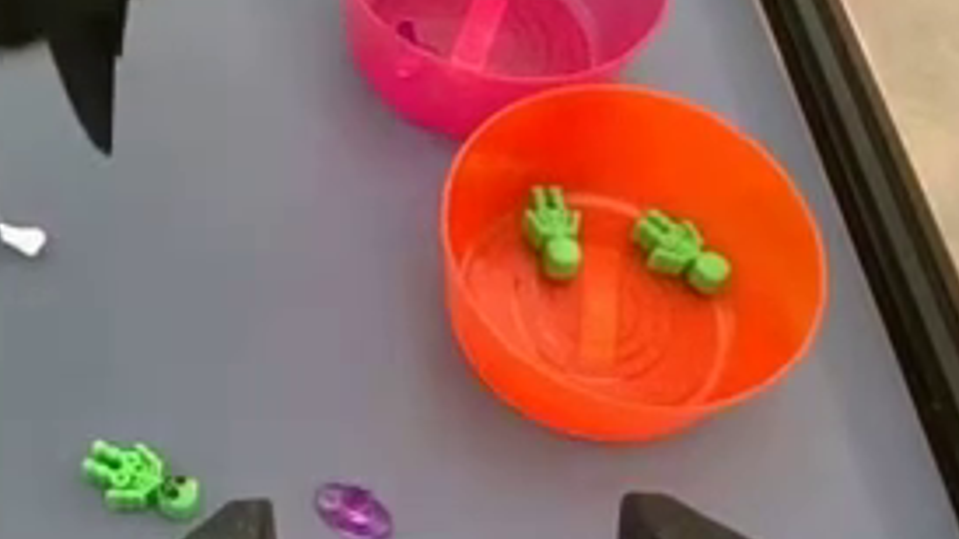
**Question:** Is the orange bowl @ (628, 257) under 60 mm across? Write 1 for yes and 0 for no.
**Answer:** 0

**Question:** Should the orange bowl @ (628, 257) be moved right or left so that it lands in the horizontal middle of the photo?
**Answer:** Left

